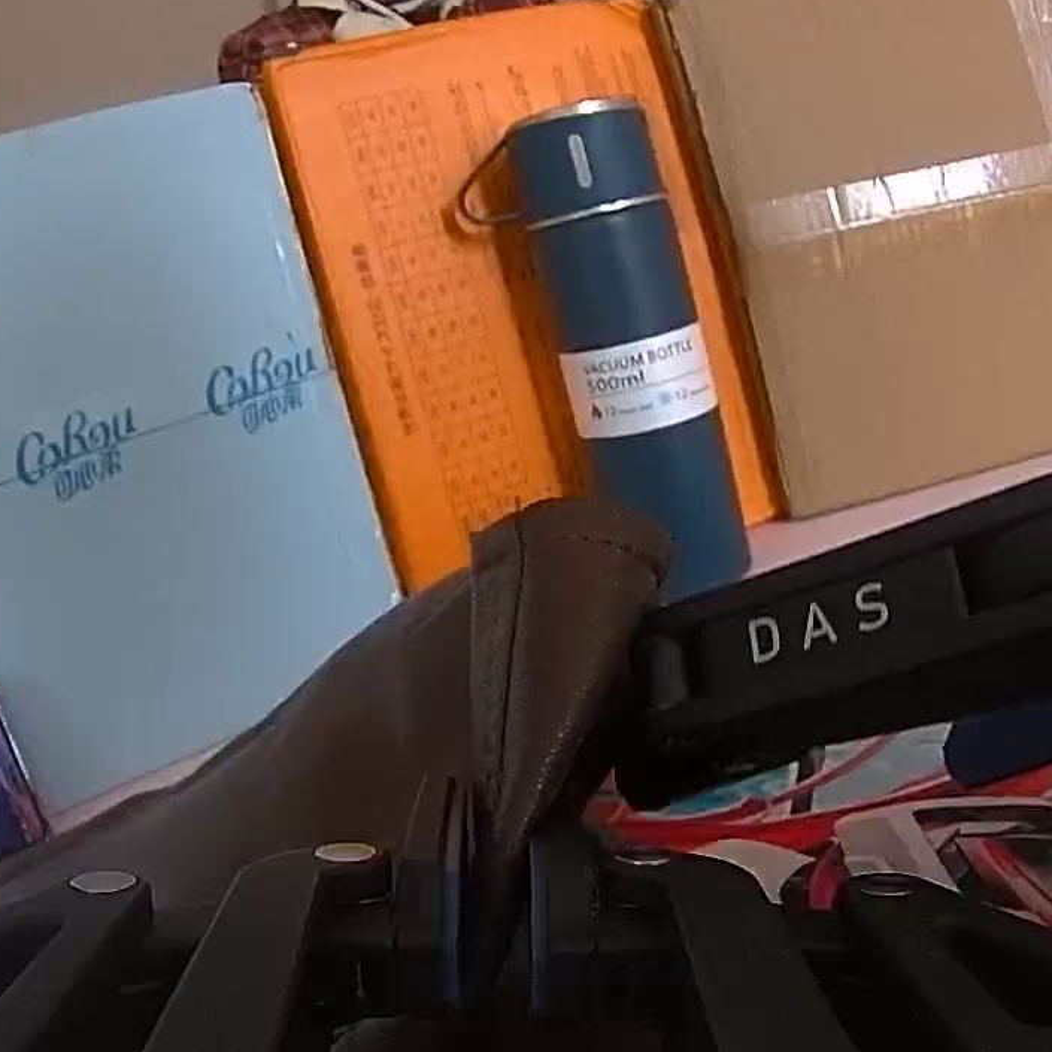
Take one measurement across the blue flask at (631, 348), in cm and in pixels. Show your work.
Physical size: about 6.5 cm
Edge pixels: (561, 368), (702, 330)
Size in pixels = sqrt((702 - 561)^2 + (368 - 330)^2) = 146 px
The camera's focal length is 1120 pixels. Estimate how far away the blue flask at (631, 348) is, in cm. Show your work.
Depth = focal length * physical size / size in pixels = 1120 * 6.5 / 146 = 49.9 cm
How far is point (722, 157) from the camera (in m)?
0.521
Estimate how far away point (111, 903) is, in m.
0.088
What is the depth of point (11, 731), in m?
0.412
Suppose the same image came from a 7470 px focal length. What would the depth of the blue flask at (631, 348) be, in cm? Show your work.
Depth = focal length * physical size / size in pixels = 7470 * 6.5 / 146 = 332.6 cm
